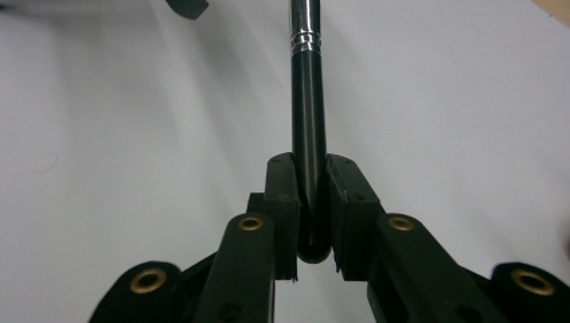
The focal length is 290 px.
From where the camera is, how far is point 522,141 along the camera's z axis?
214mm

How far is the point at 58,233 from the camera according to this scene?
160 millimetres

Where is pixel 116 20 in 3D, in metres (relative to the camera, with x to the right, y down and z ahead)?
(-0.144, -0.120, 0.248)

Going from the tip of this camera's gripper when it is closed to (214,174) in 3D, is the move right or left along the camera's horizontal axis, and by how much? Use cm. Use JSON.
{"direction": "left", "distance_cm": 5.3}

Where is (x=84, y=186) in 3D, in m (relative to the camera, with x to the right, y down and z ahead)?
(-0.120, 0.015, 0.174)

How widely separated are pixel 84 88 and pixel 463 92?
0.954 ft

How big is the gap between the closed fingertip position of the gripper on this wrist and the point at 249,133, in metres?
0.098

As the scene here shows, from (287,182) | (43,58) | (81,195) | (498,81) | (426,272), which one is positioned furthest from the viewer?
(498,81)

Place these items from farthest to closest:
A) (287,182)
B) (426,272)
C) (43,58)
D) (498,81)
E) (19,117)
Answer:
(498,81)
(43,58)
(19,117)
(287,182)
(426,272)

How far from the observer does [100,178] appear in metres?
0.177

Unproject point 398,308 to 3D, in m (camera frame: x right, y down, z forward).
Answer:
(0.026, 0.033, 0.066)

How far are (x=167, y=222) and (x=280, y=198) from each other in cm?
11.6

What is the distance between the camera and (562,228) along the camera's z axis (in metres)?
0.183

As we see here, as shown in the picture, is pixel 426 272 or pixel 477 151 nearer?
pixel 426 272

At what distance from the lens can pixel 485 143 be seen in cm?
21.1

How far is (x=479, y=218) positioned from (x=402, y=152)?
0.062 meters

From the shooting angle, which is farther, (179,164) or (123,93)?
(123,93)

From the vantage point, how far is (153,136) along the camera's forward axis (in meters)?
0.194

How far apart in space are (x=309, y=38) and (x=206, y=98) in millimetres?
131

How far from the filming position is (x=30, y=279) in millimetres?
148

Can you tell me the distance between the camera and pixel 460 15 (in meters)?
0.287

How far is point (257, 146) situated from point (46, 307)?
0.139 metres

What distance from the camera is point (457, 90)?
0.235 metres

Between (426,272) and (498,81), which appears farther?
(498,81)

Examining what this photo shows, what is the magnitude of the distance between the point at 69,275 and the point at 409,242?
0.169 meters

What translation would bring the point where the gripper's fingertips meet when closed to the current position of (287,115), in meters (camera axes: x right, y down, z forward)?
(-0.007, -0.040, 0.099)

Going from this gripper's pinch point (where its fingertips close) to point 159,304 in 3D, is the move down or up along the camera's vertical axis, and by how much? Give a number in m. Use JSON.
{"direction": "down", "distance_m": 0.019}
